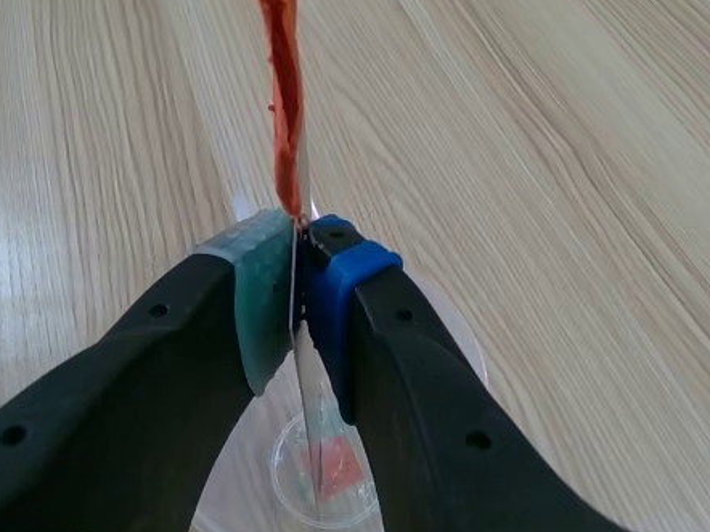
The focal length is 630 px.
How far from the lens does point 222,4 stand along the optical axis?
1.289ft

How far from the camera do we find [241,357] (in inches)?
4.21

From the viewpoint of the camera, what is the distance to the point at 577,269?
0.302 m

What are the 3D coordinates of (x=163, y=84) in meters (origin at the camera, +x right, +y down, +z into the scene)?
(-0.112, -0.106, 0.360)

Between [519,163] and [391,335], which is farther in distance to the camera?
[519,163]

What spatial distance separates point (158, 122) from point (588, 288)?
0.795 feet

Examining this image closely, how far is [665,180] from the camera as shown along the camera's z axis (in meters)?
0.327

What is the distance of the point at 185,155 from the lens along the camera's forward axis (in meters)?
0.335

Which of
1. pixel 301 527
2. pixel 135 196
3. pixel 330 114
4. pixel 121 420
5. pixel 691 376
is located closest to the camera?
pixel 121 420

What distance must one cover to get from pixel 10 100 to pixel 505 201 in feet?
0.930

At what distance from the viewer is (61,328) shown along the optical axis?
28.8cm

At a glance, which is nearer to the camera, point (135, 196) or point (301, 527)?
point (301, 527)

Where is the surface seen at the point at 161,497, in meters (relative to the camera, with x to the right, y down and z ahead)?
(-0.025, 0.030, 0.084)

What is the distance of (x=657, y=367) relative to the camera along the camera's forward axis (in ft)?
0.913

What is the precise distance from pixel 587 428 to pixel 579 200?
0.386 feet

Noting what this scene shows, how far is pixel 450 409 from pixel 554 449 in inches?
8.30

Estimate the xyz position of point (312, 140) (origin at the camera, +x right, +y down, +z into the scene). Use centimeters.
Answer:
(-2.3, -6.9, 34.0)

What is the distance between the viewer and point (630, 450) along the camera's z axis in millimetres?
261

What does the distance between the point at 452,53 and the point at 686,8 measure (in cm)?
16.3

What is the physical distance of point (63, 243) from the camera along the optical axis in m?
0.309

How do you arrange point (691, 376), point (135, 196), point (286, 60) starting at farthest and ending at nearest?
point (135, 196), point (691, 376), point (286, 60)

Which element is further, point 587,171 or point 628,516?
point 587,171

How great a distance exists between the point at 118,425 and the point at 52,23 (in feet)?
1.281
